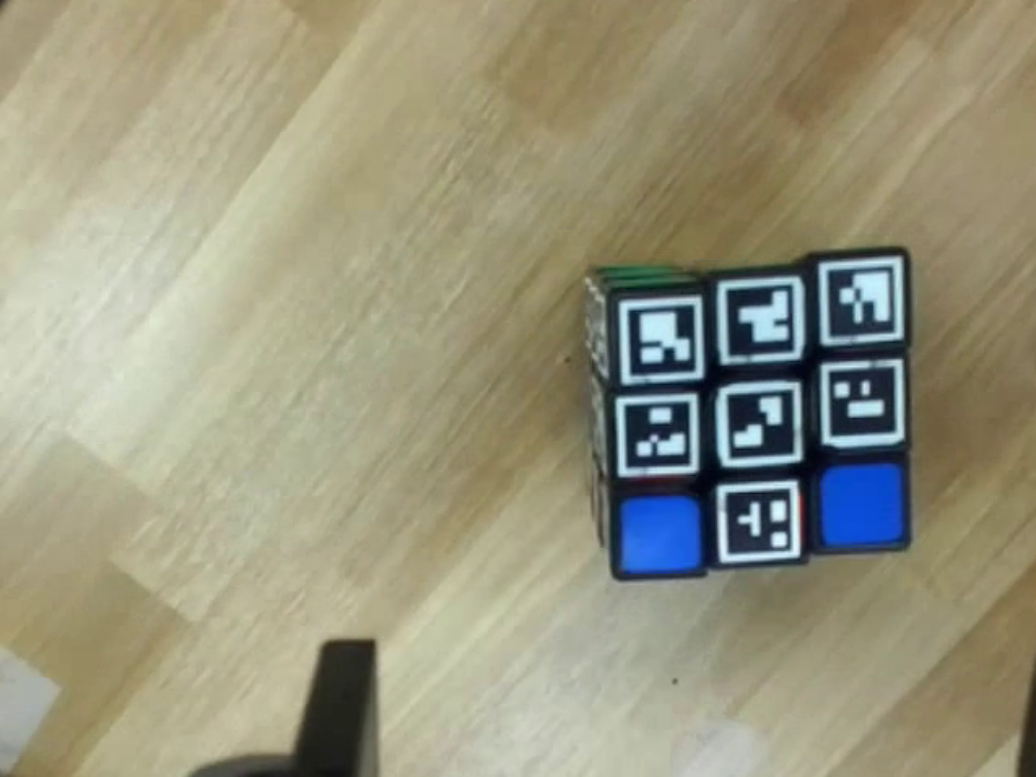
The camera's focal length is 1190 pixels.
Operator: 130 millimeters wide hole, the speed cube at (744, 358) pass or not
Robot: Yes.
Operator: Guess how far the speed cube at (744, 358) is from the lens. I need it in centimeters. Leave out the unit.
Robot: 21.7
